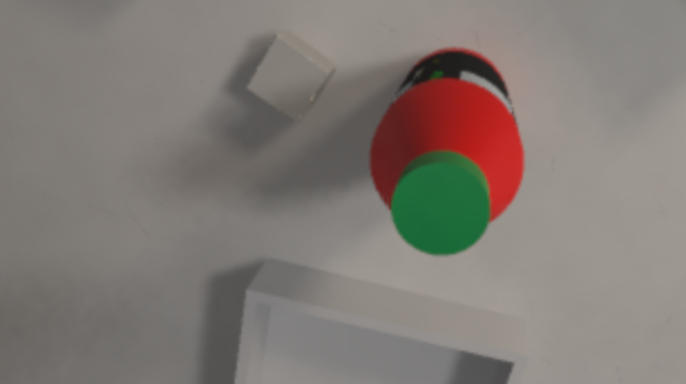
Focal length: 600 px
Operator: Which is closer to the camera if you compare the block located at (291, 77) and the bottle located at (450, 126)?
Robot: The bottle
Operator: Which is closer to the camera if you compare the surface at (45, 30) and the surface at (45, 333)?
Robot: The surface at (45, 30)
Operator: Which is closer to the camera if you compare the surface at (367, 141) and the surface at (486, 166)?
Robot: The surface at (486, 166)
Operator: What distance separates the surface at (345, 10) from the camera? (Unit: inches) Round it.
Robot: 12 inches
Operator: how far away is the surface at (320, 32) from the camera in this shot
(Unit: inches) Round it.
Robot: 13 inches
